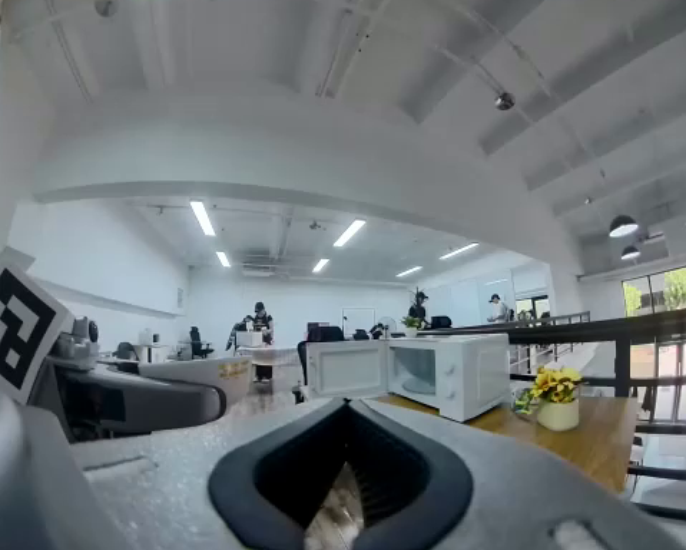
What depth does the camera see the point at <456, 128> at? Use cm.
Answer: It's roughly 257.0 centimeters from the lens.
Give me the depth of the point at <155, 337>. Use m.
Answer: It's roughly 3.523 meters from the lens.
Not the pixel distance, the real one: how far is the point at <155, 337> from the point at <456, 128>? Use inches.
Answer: roughly 251.1 inches
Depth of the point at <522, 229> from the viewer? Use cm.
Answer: The depth is 291.8 centimeters.
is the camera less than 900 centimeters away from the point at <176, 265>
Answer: Yep
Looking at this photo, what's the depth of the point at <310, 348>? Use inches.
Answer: Depth: 32.5 inches.
